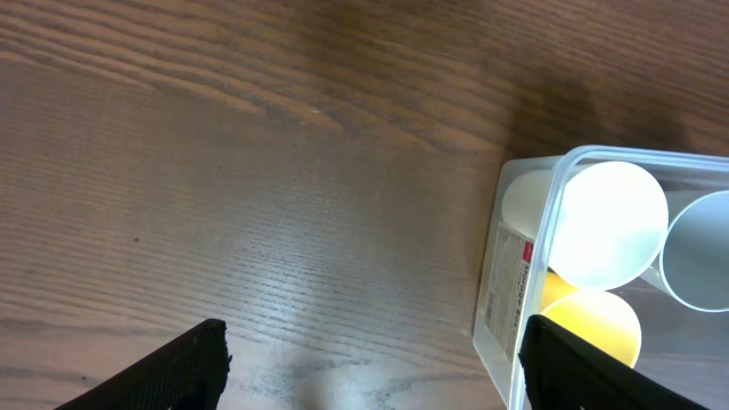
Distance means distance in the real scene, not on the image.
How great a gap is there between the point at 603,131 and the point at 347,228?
0.723 ft

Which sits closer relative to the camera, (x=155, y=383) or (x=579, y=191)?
(x=155, y=383)

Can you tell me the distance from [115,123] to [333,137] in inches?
6.16

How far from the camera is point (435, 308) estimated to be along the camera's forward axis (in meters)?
0.31

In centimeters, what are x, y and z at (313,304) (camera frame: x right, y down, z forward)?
(-4.3, 8.0, 29.9)

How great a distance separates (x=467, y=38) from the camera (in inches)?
10.89

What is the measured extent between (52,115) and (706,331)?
56.8 cm

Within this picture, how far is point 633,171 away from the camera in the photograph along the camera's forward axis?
20.8cm

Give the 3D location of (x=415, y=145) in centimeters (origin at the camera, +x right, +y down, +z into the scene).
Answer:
(3.7, -4.7, 28.6)

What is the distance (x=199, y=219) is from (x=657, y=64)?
38.0 centimetres

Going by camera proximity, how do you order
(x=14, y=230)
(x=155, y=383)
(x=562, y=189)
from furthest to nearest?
(x=14, y=230)
(x=562, y=189)
(x=155, y=383)

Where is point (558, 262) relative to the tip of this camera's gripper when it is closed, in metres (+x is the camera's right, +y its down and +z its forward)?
(0.111, -0.001, 0.117)

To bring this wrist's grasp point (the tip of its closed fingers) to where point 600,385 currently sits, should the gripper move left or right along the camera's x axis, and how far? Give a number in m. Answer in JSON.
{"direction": "right", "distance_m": 0.042}

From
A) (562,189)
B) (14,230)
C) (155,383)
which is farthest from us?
(14,230)

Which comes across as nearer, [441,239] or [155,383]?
[155,383]

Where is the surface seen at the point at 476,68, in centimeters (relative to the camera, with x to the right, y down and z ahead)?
(8.3, -10.4, 28.1)

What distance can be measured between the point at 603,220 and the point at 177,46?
0.992 feet

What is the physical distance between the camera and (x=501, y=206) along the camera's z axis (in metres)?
0.29

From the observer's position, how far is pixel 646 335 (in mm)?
331

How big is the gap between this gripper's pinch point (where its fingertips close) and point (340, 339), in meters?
0.23

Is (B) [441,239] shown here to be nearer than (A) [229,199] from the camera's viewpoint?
No

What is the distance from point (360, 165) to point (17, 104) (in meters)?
0.24

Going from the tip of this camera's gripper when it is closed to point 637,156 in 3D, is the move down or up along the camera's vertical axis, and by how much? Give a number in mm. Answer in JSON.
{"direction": "up", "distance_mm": 62}

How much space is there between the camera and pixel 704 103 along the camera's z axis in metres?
0.30

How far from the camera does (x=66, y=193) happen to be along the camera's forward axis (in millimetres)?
268

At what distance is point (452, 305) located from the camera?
1.016 feet

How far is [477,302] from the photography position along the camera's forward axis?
0.31 m
